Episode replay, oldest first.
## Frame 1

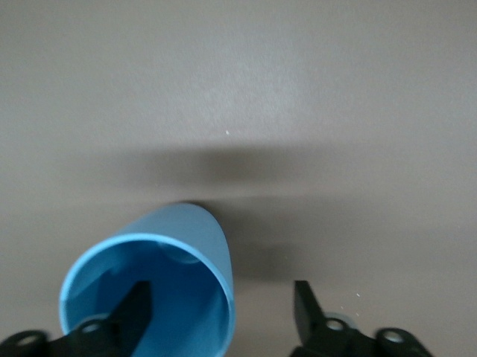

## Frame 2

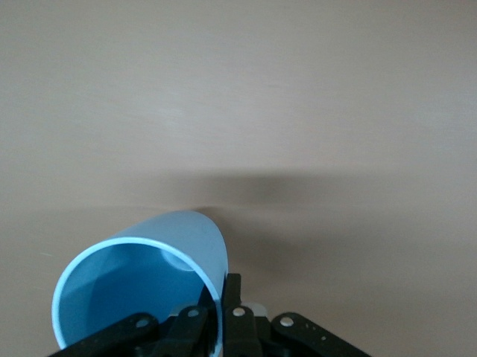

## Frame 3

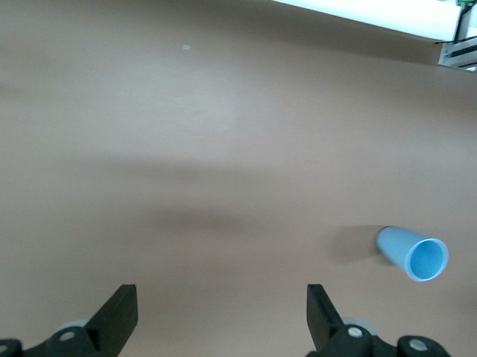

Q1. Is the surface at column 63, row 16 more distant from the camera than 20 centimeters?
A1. Yes.

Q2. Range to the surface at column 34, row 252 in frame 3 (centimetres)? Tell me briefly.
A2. Looks like 50.1 centimeters.

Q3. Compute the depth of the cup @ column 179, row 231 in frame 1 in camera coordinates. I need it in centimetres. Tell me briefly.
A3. 15.3 centimeters from the camera.

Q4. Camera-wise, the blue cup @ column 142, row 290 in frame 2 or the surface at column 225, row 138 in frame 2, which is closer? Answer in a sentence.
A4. The nearer one is the blue cup @ column 142, row 290 in frame 2.

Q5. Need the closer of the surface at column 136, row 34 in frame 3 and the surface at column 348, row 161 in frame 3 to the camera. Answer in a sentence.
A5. The nearer one is the surface at column 136, row 34 in frame 3.

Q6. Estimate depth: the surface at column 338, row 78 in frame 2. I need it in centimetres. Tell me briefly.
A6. About 26.2 centimeters from the camera.

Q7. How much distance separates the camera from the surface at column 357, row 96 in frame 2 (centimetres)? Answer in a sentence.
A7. It's roughly 26.4 centimeters from the lens.

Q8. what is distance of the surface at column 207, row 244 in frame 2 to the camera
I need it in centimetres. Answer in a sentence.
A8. Its depth is about 16.9 centimeters.

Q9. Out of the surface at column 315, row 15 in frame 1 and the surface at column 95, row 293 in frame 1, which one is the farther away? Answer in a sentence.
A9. The surface at column 315, row 15 in frame 1 is the more distant one.

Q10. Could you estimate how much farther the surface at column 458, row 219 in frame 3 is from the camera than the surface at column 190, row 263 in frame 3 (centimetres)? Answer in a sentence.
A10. I'd say 8.4 centimeters.

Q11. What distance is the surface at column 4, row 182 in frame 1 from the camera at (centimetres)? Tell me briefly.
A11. Estimated at 23.2 centimeters.

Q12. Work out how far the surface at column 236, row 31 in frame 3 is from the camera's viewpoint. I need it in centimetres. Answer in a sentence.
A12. The camera is 49.0 centimeters from the surface at column 236, row 31 in frame 3.

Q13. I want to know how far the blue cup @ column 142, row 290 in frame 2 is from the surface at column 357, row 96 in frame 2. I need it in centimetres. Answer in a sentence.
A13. That's roughly 24.0 centimeters.

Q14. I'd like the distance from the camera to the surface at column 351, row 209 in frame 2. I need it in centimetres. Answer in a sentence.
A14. The surface at column 351, row 209 in frame 2 sits about 27.9 centimeters away.

